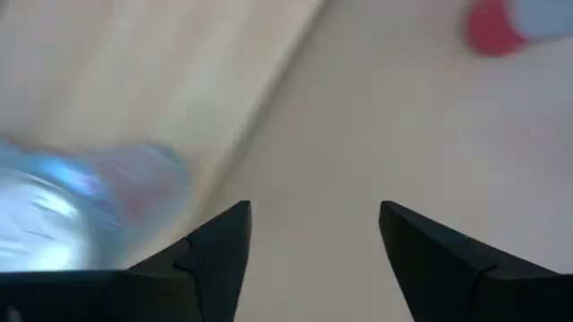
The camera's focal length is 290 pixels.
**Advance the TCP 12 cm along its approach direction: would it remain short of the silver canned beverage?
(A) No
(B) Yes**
A

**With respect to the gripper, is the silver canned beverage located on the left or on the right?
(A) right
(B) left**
B

